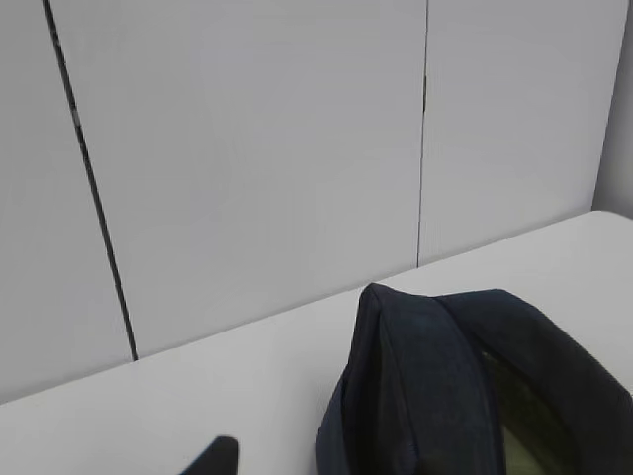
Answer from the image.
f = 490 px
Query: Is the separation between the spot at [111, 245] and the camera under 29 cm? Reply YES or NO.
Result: NO
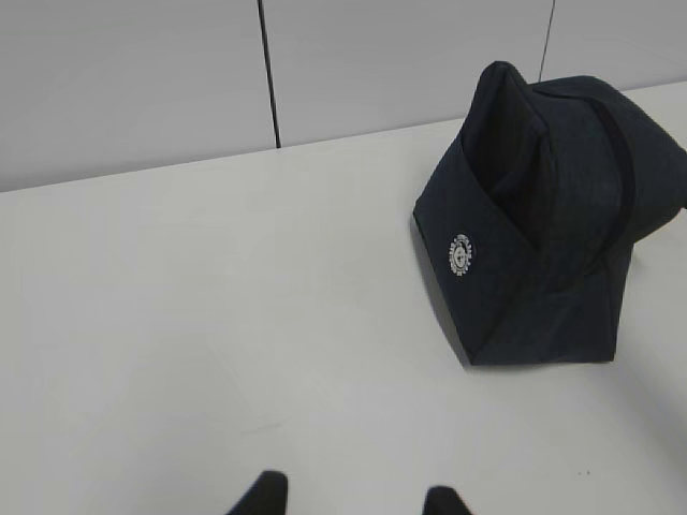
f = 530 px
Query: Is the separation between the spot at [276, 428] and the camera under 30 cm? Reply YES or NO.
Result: NO
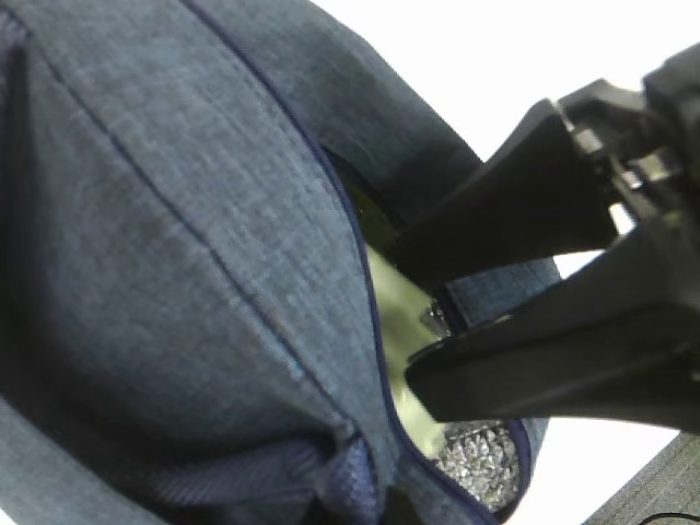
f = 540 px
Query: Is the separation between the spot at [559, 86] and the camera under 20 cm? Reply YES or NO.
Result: NO
